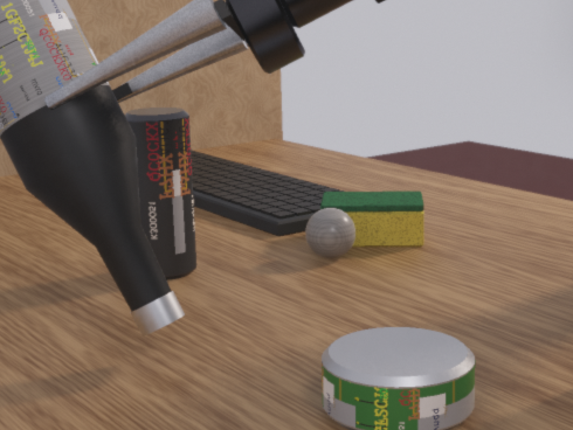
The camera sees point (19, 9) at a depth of 63.2 centimeters.
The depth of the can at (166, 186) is 82.7 centimeters.
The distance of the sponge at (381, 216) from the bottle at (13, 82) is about 38.7 centimeters.
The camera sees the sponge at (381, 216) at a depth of 91.8 centimeters.
